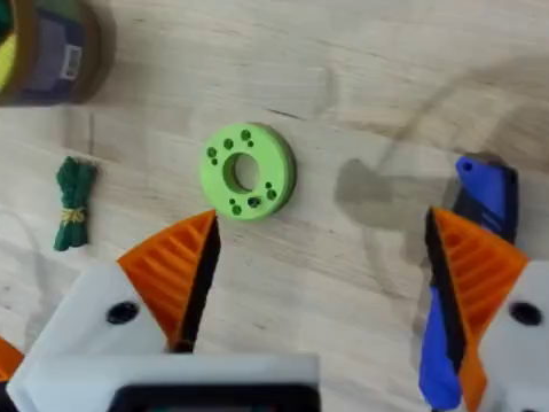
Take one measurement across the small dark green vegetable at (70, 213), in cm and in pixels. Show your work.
True size ≈ 10.0 cm
Edge pixels: (66, 249), (78, 158)
Size in pixels = sqrt((78 - 66)^2 + (249 - 158)^2) = 92 px
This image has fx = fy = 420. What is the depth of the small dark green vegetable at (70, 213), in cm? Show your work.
Distance = focal length * true size / size in pixels = 420 * 10.0 / 92 = 45.7 cm
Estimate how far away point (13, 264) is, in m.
0.520
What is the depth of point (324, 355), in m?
0.405
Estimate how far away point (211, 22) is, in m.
0.386
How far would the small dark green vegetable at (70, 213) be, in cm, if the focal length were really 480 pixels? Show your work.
Distance = focal length * true size / size in pixels = 480 * 10.0 / 92 = 52.2 cm
